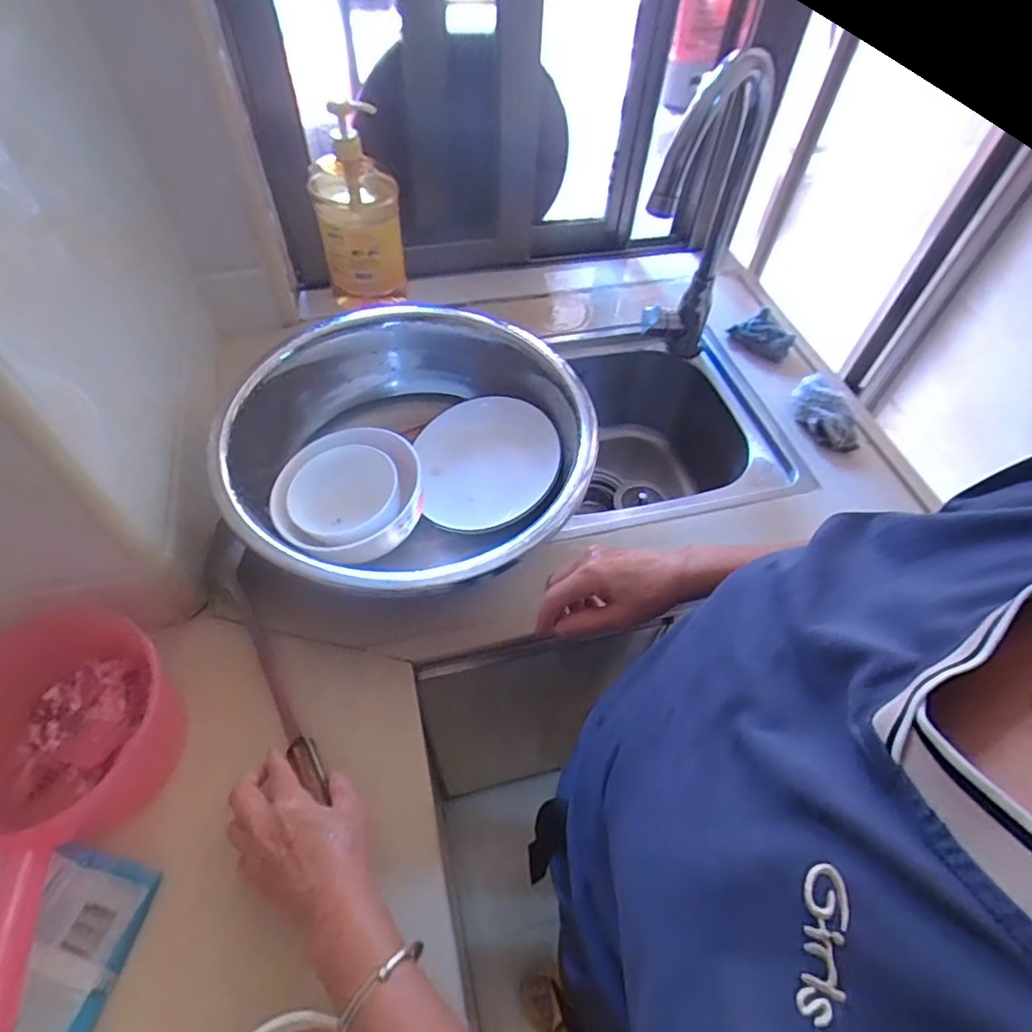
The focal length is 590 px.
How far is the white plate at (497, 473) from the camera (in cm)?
67.0
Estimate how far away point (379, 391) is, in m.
0.565
